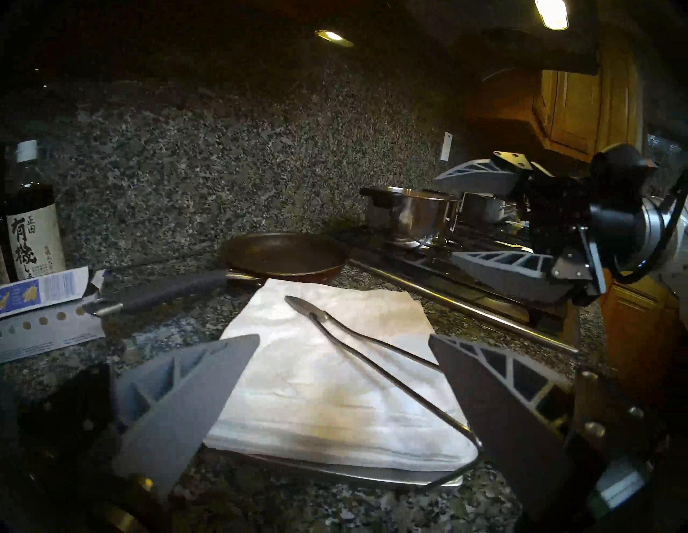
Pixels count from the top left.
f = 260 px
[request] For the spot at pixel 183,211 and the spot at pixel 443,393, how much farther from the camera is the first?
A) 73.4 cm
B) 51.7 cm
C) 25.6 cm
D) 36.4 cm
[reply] C
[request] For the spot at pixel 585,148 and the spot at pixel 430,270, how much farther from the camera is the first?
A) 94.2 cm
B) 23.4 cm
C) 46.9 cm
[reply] A
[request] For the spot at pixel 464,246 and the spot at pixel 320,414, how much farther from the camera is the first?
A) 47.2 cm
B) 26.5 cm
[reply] A
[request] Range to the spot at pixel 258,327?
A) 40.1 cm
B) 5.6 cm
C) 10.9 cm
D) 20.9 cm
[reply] D
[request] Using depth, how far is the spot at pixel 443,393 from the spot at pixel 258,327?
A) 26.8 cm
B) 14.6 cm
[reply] B
